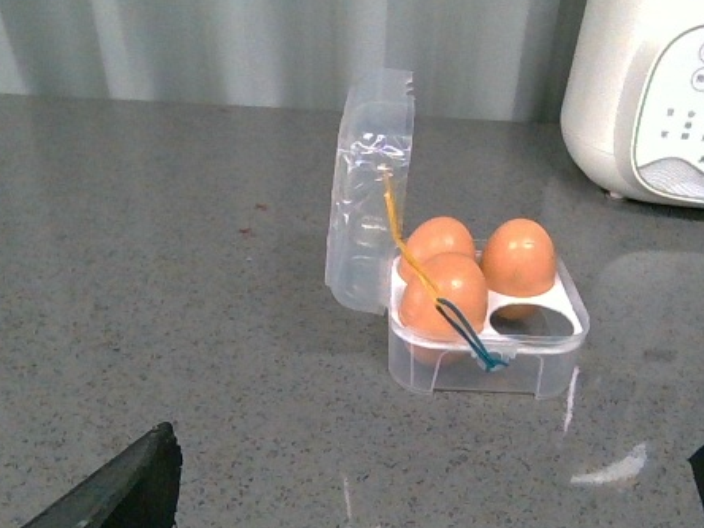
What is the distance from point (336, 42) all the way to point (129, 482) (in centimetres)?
71.1

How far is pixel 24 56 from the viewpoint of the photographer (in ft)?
2.533

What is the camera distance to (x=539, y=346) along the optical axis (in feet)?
0.969

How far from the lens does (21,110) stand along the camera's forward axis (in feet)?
2.419

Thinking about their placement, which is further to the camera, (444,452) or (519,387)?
(519,387)

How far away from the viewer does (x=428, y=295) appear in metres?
0.296

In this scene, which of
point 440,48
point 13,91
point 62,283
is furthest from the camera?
point 13,91

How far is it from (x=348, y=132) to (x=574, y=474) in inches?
6.94

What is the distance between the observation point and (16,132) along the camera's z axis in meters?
0.667

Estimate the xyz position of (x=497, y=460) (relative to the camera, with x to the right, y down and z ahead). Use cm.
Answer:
(6.4, 8.7, 27.1)

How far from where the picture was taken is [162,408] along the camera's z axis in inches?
11.75

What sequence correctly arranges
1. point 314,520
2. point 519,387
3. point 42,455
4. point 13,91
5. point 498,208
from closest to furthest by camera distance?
1. point 314,520
2. point 42,455
3. point 519,387
4. point 498,208
5. point 13,91

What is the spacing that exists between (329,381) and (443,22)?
0.527 meters

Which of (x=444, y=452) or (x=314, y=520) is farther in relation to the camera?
(x=444, y=452)

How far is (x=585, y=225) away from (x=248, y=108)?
438 mm

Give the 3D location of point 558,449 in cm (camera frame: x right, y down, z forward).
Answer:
(9.4, 8.4, 27.7)

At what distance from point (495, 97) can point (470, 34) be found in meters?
0.077

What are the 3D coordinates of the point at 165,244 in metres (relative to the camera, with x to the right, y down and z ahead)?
(-0.129, -0.013, 0.448)

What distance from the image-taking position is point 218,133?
67.9 centimetres

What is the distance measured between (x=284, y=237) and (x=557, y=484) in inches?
10.66

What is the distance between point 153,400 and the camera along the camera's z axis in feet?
0.994

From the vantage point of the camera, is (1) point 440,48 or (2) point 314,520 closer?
(2) point 314,520

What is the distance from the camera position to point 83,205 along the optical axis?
1.657 feet
